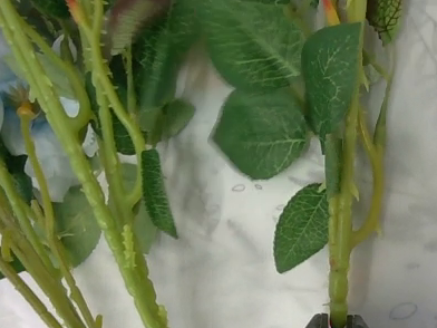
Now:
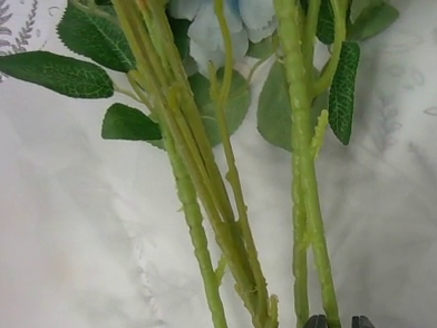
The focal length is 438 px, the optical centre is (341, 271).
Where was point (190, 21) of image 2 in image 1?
[26, 156]
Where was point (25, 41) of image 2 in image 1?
out of view
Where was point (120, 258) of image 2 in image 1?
out of view
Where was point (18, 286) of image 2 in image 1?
out of view
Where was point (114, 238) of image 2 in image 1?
out of view
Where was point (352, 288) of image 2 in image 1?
out of view
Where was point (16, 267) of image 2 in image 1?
out of view
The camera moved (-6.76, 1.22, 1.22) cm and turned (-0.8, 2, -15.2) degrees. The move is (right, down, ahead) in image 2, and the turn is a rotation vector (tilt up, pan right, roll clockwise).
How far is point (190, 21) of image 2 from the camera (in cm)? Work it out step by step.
Same point in image 1: (26, 156)
Lens distortion: small
With the camera's turn undone = (26, 156) rotated by (0.8, -2, 15.2) degrees = (44, 63)
Shift in x = 44 - 190 = -146 px
Pixels from centre = 44 - 341 = -297 px
Depth = (focal length · move right - pixels from centre · move ahead) / shift = (438 · (-6.76) - (-297) · 1.22) / (-146) = (-2960.88 - (-362.34)) / (-146) = -2598.54 / (-146) = 17.8 cm
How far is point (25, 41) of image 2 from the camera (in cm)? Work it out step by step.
Same point in image 1: out of view, so can't triangulate
Depth by eye ≈ 23.6 cm
